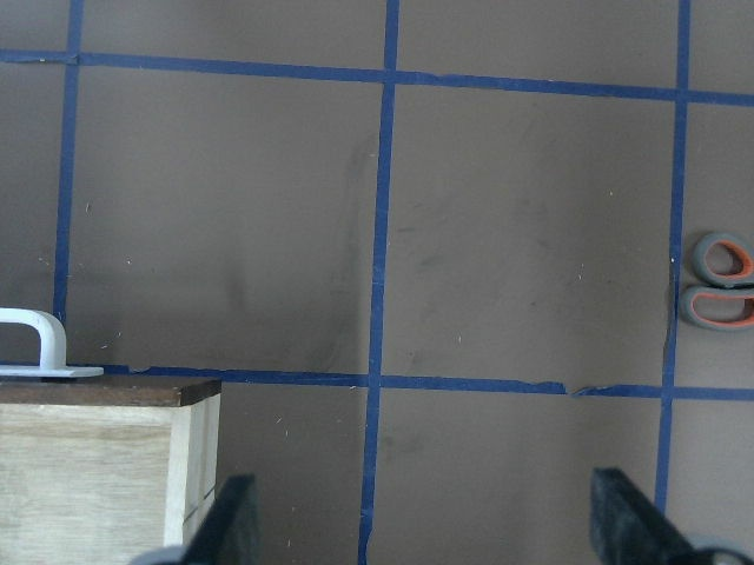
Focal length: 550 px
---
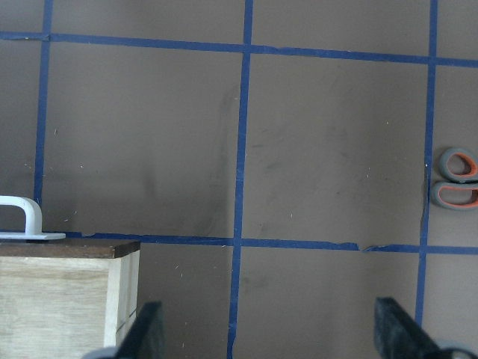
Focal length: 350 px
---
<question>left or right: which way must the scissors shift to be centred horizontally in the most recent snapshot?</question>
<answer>left</answer>
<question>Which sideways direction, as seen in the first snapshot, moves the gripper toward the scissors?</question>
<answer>right</answer>
